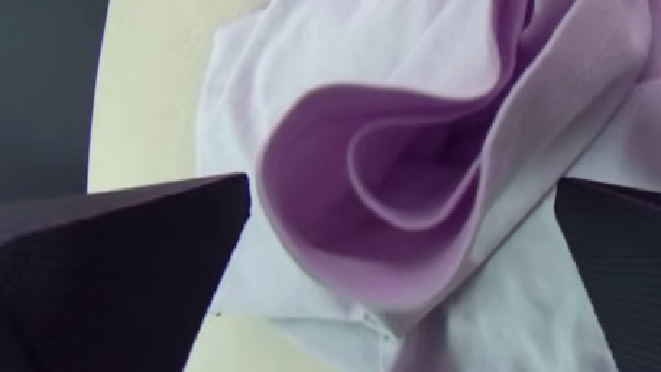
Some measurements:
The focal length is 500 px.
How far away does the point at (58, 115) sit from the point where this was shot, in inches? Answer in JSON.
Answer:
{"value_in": 57.2}
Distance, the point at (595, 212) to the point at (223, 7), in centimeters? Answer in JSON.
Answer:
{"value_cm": 30.4}
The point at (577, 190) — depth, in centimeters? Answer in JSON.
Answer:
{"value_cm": 9.6}
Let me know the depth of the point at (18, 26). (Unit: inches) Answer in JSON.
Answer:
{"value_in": 51.4}
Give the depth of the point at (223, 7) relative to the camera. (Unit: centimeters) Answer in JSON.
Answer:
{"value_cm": 33.1}
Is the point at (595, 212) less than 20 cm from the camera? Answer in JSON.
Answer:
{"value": true}
